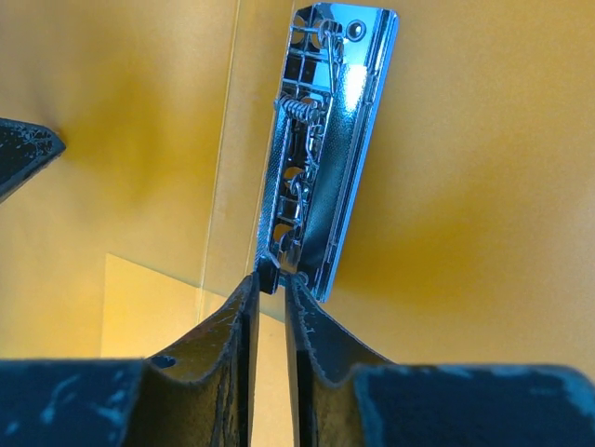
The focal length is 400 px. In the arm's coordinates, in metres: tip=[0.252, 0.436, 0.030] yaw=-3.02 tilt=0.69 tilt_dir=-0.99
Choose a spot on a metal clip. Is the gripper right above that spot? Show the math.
Metal clip: at (341, 36)
Going straight down, the gripper lands at: (272, 281)
Offset right in the picture: about 0.023 m
Offset up in the picture: about 0.082 m
Picture right, in the arm's axes = (cos(yaw), sin(yaw)) = (cos(-3.02), sin(-3.02)) = (-0.993, -0.121)
Picture up, in the arm's axes = (-sin(yaw), cos(yaw)) = (0.121, -0.993)
Move = offset right * picture right + offset up * picture up = 0.023 * (-0.993, -0.121) + 0.082 * (0.121, -0.993) = (-0.013, -0.084) m
Target = tip + move = (0.252, 0.436) + (-0.013, -0.084) = (0.239, 0.352) m
Distance to move = sqrt((-0.013)^2 + (-0.084)^2) = 0.085 m
Lined up (within 0.02 m)? 0.085 >= 0.02, so no
